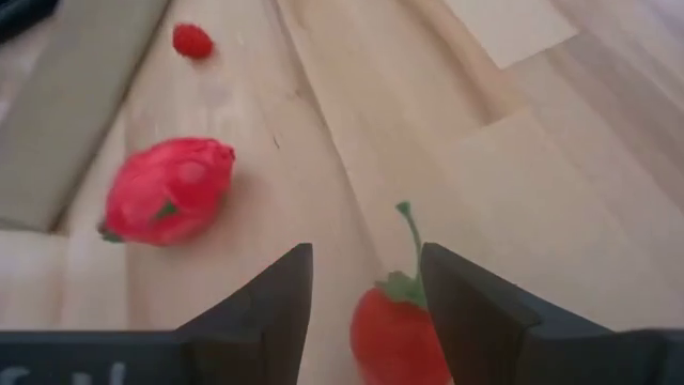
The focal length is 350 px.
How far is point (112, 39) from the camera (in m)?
0.288
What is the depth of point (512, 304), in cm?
6.7
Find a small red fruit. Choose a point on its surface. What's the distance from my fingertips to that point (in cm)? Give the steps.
Where the fingertips would meet: at (373, 254), depth ~ 10.9 cm
Small red fruit: at (193, 44), depth ~ 24.4 cm
Forward = object depth - fingertip depth = 24.4 - 10.9 = 13.5 cm
Right of the fingertips ~ -11.4 cm
Down from the fingertips ~ -12.5 cm
Total distance = sqrt(forward**2 + right**2 + down**2) = sqrt(13.5**2 + (-11.4)**2 + (-12.5)**2) = 21.6 cm
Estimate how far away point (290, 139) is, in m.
0.199
